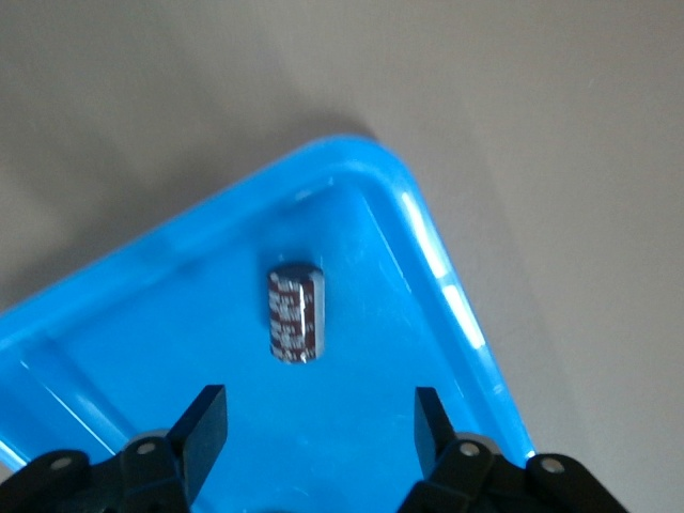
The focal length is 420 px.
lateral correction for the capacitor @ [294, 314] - Left
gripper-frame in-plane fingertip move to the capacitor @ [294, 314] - Left: 2 cm, up: 3 cm
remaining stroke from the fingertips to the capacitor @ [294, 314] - 5 cm
